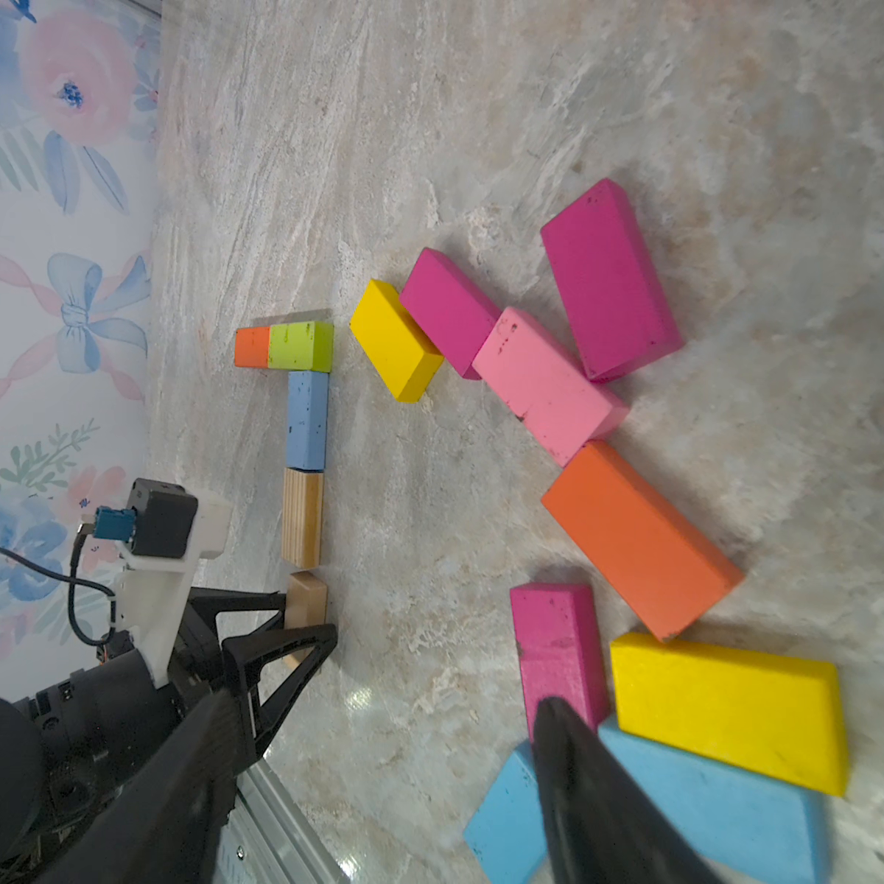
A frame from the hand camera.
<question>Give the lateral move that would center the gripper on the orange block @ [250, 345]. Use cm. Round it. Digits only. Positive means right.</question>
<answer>-11</answer>
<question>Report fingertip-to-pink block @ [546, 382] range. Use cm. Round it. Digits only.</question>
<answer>13</answer>
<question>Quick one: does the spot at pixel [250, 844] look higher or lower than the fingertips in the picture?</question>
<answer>lower</answer>
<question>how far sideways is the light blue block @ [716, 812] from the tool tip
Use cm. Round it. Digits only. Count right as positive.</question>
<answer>+10</answer>
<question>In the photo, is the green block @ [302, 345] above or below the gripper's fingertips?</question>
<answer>above</answer>
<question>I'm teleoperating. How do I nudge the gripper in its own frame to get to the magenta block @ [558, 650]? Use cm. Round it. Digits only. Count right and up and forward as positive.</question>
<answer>[+6, -6, +7]</answer>
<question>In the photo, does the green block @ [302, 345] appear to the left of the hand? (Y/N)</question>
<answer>Y</answer>
